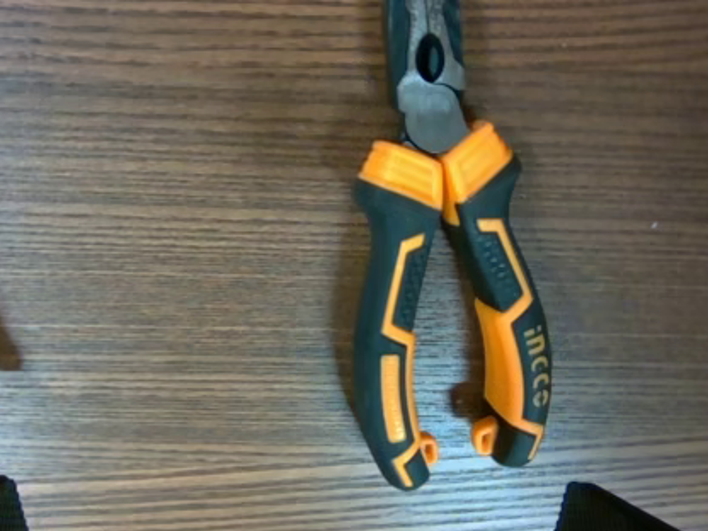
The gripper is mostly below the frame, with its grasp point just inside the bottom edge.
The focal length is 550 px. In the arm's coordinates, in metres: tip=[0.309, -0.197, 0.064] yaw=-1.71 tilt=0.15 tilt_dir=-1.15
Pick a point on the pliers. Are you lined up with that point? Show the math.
Pliers: pixel (438, 176)
Spot straight below the gripper: (260, 334)
Offset right in the image ~ 0.043 m
Offset up in the image ~ 0.048 m
Image right, in the arm's axes = (cos(yaw), sin(yaw)) = (cos(-1.71), sin(-1.71)) = (-0.139, -0.990)
Image up, in the arm's axes = (-sin(yaw), cos(yaw)) = (0.990, -0.139)
Move = offset right * image right + offset up * image up = 0.043 * (-0.139, -0.990) + 0.048 * (0.990, -0.139) = (0.042, -0.049) m
Goal = tip + move = (0.309, -0.197) + (0.042, -0.049) = (0.351, -0.246) m
Distance to move = sqrt(0.042**2 + (-0.049)**2) = 0.065 m
Lined up (within 0.02 m)? 0.065 >= 0.02, so no
